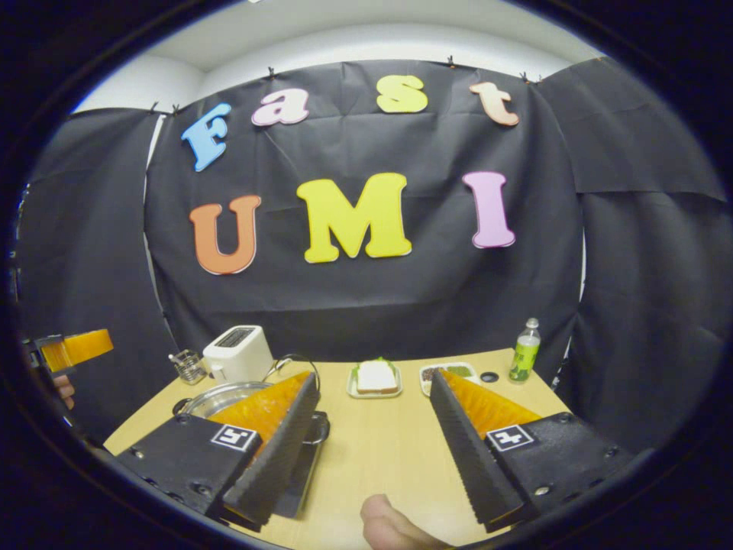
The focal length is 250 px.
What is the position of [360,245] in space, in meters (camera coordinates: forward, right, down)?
(0.815, -0.019, -0.111)

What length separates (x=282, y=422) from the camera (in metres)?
0.084

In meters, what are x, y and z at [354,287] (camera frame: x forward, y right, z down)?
(0.836, -0.040, 0.049)

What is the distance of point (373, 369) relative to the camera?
65.3 cm

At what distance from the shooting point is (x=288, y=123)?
716 millimetres

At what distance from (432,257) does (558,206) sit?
0.585m

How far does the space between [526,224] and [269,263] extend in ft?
3.098

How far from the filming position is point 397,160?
30.09 inches

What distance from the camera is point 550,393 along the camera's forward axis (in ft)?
1.396

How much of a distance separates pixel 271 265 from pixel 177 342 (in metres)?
0.709

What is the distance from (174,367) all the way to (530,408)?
3.356ft

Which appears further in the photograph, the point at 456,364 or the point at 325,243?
the point at 325,243

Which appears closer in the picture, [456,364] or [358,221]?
[456,364]

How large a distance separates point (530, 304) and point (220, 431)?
101.3 centimetres

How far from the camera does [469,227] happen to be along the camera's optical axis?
78.5 cm

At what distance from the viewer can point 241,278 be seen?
82.4 cm

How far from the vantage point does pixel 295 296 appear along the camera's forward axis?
0.834 meters

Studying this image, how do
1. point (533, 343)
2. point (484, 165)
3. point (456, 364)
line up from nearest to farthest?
1. point (533, 343)
2. point (456, 364)
3. point (484, 165)

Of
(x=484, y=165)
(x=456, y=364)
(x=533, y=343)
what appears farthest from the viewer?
(x=484, y=165)

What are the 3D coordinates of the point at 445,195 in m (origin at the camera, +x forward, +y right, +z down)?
(0.778, 0.271, -0.314)

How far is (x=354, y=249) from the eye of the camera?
814 millimetres

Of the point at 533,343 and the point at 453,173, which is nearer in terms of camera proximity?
the point at 533,343

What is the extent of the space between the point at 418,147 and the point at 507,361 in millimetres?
867
